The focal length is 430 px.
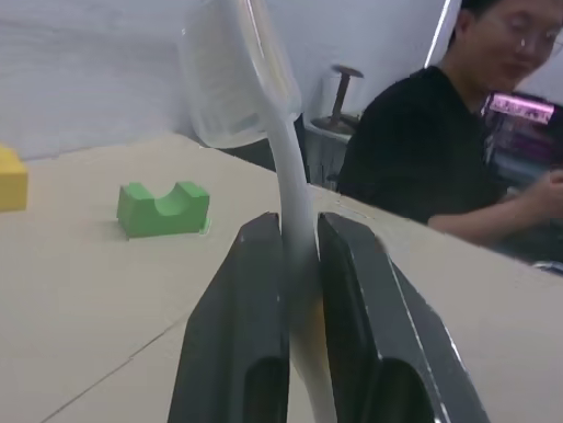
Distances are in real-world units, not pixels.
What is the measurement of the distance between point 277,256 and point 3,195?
48.0cm

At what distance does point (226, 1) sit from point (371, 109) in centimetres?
83.7

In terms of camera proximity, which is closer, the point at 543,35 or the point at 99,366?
the point at 99,366

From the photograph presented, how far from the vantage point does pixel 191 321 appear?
68 millimetres

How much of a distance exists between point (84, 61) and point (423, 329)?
70.6cm

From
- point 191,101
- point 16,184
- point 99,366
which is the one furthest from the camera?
point 16,184

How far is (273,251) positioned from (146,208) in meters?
0.41

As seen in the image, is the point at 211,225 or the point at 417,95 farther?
the point at 417,95

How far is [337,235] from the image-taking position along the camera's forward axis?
81 mm

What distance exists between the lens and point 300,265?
3.48 inches

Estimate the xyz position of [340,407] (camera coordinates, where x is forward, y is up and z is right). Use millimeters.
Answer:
(71, -32, 10)

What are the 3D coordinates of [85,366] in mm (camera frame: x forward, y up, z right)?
(297, -108, -136)

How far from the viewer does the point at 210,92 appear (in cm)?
11.9

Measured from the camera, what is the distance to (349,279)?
0.231ft

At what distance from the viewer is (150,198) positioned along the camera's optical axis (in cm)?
46.3

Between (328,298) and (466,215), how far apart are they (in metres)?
0.84

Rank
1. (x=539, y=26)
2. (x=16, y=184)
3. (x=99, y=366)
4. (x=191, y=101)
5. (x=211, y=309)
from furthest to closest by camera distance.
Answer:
(x=539, y=26), (x=16, y=184), (x=99, y=366), (x=191, y=101), (x=211, y=309)

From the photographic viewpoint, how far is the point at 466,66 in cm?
86.6

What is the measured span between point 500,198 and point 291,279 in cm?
94.3

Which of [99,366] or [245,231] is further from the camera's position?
[99,366]

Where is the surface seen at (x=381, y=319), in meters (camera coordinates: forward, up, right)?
(0.064, -0.016, 0.015)

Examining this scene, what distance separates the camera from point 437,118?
0.85 metres

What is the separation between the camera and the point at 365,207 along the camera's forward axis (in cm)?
83.0
